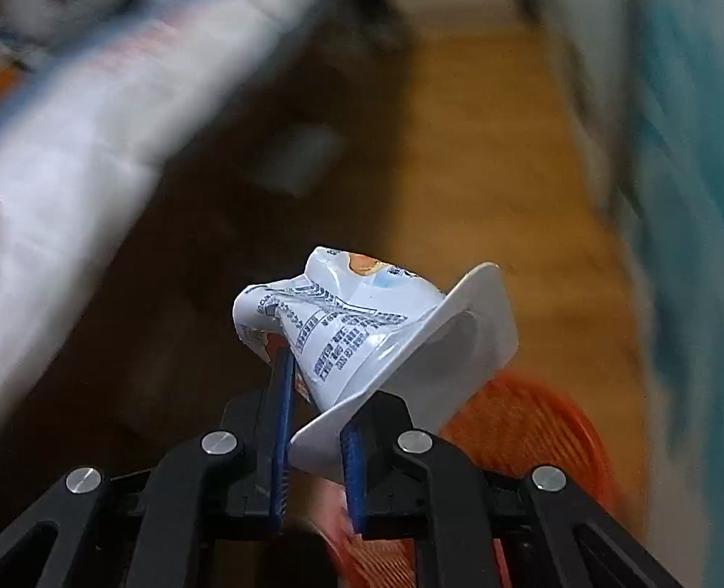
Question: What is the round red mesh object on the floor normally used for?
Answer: Holding items or waste

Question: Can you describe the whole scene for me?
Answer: A black gripper with blue pads is holding a crumpled white container with printed text on it. Below it is a red basket-like bin on a wooden floor. The background is blurry, with a white surface on the left and something teal on the right.

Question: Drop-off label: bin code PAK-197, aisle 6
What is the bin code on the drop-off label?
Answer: PAK-197

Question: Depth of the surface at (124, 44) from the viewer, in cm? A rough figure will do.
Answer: approx. 85 centimetres

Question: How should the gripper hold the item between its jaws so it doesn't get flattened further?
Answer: Gently, with only light pressure

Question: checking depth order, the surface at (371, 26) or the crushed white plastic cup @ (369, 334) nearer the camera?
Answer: the crushed white plastic cup @ (369, 334)

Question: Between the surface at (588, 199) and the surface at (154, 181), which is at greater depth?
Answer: the surface at (588, 199)

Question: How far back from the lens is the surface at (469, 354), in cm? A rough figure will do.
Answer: approx. 11 centimetres

